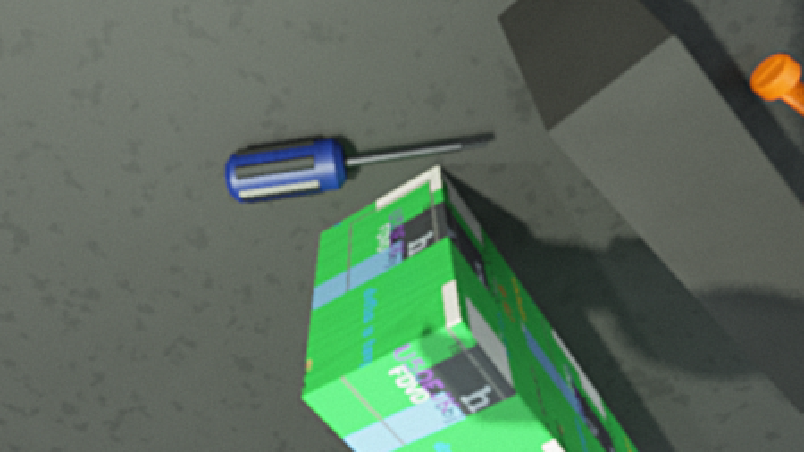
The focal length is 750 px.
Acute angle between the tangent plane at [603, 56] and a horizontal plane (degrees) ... 90 deg
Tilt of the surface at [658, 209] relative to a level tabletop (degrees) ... 0 deg
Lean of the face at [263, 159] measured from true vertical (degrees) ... 25 deg
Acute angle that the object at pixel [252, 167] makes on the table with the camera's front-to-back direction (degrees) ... 85 deg
